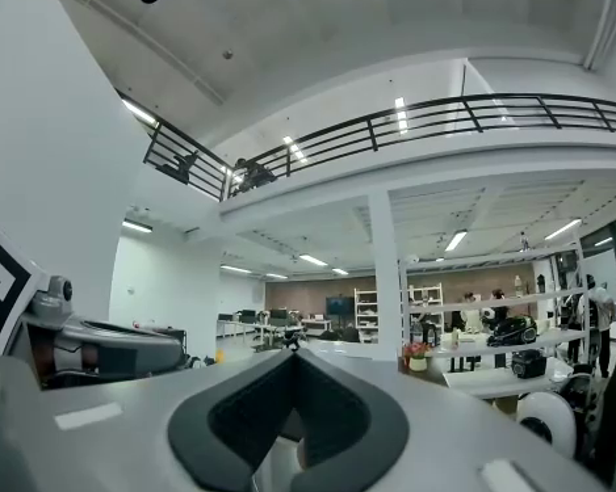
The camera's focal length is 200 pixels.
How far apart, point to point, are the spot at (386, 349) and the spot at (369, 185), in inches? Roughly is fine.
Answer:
My estimate is 65 inches.
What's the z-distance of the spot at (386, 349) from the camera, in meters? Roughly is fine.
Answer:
0.80 meters.
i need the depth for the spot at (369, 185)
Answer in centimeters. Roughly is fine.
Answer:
Around 199 centimeters.
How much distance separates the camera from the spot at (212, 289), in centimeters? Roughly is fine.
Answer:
It's roughly 402 centimeters from the lens.
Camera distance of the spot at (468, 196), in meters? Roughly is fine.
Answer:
2.29 meters or so.
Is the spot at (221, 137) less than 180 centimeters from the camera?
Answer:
No.
